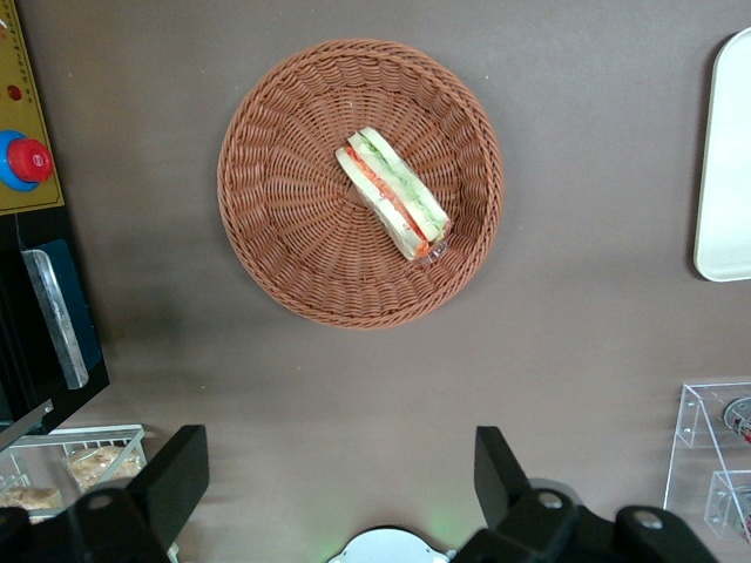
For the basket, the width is 29 cm.
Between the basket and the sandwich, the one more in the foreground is the sandwich.
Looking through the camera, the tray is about 49 cm away.
